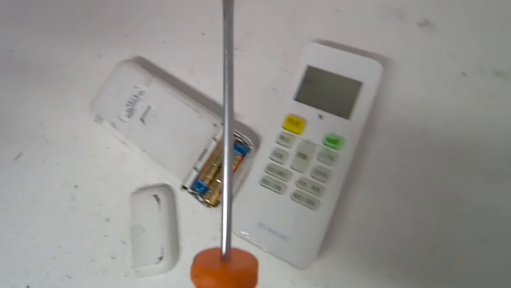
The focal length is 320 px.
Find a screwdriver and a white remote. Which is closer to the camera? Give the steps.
Screwdriver: pixel (224, 269), depth ≈ 8.2 cm
White remote: pixel (284, 207), depth ≈ 19.3 cm
Comparison: 8.2 < 19.3
Closer to the camera: screwdriver
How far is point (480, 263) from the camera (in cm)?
17.5
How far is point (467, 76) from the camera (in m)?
0.203
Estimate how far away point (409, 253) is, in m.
0.184
